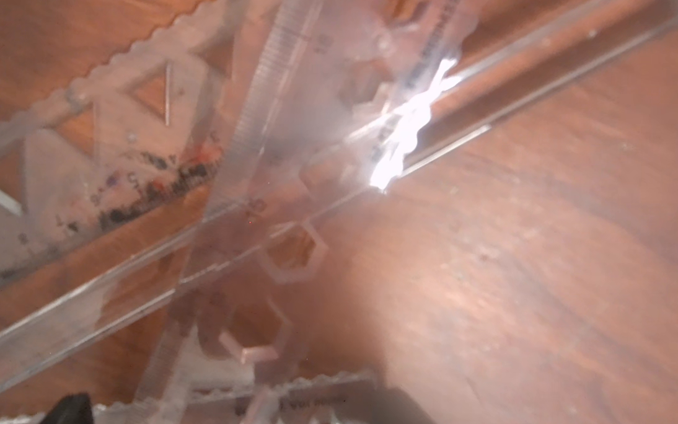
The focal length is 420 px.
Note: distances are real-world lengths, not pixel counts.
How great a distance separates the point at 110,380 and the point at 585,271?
0.368 ft

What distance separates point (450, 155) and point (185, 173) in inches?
2.22

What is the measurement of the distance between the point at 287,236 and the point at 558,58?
6.3 cm

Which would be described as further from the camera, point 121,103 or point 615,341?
point 615,341

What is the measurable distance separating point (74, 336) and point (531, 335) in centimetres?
10.7

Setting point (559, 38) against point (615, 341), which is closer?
point (559, 38)

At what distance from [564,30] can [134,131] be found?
0.088m

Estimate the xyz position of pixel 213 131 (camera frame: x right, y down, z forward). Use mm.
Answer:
(-27, -16, 85)

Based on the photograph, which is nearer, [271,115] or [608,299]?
[271,115]

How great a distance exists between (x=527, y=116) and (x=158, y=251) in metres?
0.082

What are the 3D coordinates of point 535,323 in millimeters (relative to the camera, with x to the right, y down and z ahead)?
(41, 22, 109)

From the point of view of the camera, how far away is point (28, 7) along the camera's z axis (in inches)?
2.80

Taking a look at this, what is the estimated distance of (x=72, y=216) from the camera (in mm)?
86

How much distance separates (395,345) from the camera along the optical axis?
106mm

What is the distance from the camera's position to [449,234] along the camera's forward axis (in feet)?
0.326

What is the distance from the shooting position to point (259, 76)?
8.3 cm

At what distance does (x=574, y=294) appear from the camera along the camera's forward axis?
0.354ft

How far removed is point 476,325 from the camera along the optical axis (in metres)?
0.107

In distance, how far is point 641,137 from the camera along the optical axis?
0.324ft

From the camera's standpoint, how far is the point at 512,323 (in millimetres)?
108

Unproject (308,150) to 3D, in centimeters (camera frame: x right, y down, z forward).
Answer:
(-0.7, -1.2, 8.9)
